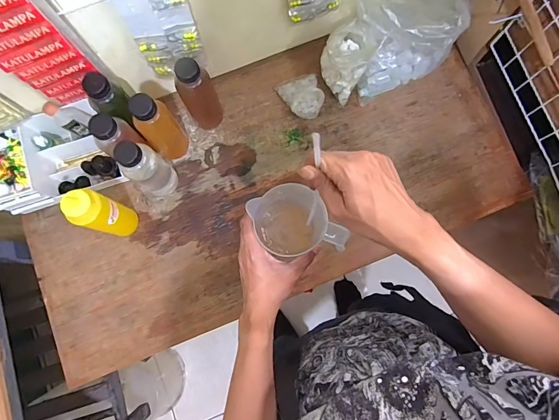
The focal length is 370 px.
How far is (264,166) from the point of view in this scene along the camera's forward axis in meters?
0.769

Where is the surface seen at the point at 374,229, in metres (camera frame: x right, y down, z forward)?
(0.094, 0.020, 0.367)

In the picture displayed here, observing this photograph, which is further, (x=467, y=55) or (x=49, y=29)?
(x=467, y=55)

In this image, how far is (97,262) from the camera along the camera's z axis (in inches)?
28.92

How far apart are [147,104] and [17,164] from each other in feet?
0.978

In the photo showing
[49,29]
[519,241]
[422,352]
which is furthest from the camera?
[519,241]

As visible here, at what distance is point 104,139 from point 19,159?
8.29 inches

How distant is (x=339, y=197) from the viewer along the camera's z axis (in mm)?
378

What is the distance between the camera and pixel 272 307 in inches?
19.61

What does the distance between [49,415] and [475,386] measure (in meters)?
1.145

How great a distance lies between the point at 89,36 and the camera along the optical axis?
58.2 centimetres

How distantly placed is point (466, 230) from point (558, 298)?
354mm

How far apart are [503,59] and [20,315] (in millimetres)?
1686

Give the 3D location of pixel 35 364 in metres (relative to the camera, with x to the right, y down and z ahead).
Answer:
(-0.893, 0.565, 1.341)

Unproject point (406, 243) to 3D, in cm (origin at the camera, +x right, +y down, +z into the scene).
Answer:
(12.8, 3.4, 36.9)

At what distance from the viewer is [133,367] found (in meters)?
1.198

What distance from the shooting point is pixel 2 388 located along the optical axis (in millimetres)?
625

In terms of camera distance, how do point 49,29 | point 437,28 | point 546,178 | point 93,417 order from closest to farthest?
point 49,29
point 437,28
point 546,178
point 93,417

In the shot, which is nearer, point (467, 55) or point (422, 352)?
point (422, 352)

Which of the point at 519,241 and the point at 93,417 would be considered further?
the point at 93,417

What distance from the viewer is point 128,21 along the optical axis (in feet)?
1.840

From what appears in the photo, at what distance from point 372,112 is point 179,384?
3.926 ft

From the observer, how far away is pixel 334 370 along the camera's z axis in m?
0.423
